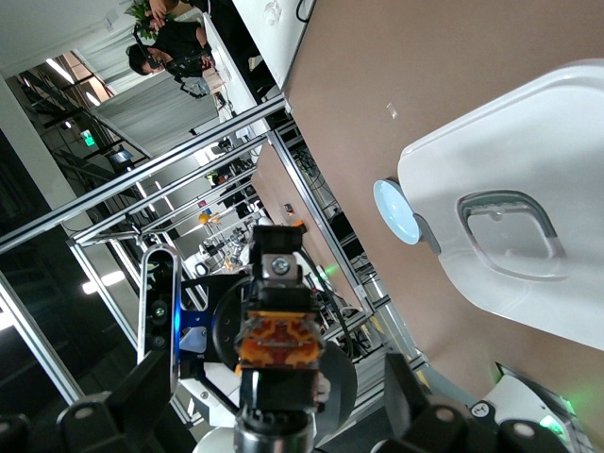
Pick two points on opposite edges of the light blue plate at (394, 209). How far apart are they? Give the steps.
Real size ≈ 18.5 cm
Edges: (380, 180), (412, 244)
Size in pixels = √((412 - 380)² + (244 - 180)²) = 72 px
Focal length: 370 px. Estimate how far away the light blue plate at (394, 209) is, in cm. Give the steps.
Distance = focal length · real size / size in pixels = 370 · 18.5 / 72 = 95.1 cm
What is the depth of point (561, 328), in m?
0.35
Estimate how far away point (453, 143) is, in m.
0.36
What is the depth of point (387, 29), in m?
0.62
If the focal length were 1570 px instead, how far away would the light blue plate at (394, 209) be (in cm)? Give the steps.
Distance = focal length · real size / size in pixels = 1570 · 18.5 / 72 = 403.4 cm
